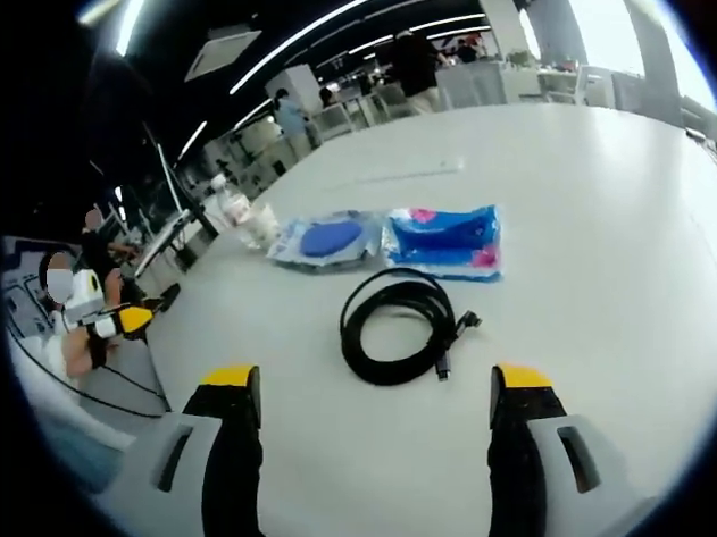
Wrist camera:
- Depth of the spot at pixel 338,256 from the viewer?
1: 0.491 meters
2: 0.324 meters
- 2
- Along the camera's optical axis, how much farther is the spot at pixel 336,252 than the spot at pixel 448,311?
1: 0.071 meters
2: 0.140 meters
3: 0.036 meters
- 2
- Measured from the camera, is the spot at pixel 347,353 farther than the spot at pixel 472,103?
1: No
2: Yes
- 1
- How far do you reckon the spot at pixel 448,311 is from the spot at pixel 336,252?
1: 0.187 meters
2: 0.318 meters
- 1
